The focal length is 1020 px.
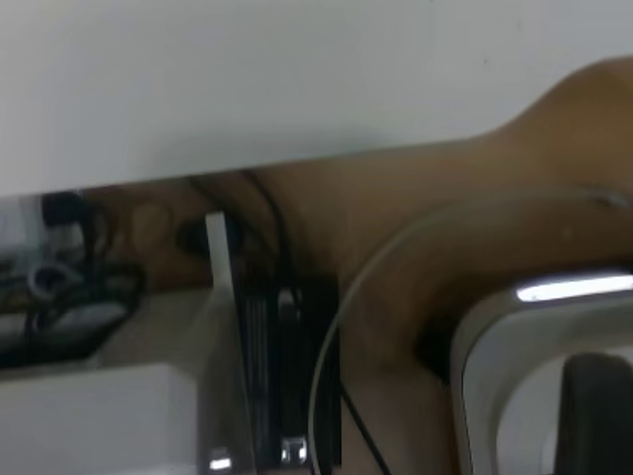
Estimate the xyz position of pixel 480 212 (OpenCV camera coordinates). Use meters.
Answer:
(0.198, -0.030, 1.219)

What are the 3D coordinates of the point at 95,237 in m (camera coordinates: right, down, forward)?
(-0.239, -0.001, 1.126)

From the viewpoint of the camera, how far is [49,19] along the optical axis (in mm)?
398

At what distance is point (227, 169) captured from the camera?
403 mm

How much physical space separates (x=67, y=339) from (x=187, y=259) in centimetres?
18.3

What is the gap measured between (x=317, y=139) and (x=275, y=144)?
1.7 centimetres

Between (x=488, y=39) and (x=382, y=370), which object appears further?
(x=382, y=370)

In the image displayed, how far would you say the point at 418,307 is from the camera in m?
1.233

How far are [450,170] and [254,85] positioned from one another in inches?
32.76

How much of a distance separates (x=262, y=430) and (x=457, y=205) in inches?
13.86

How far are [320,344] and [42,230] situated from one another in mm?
343

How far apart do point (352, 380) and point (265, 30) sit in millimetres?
883

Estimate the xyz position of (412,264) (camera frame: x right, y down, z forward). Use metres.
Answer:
(0.115, 0.032, 1.225)

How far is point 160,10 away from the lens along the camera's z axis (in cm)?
39.8

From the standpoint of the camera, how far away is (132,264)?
1.170 m

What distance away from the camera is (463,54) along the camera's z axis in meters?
0.400

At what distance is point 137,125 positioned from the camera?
40.2cm

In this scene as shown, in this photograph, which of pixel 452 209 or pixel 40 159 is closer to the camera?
pixel 40 159

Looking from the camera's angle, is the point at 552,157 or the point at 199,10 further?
the point at 552,157

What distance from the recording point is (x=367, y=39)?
399 millimetres

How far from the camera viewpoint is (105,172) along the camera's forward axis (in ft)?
1.323
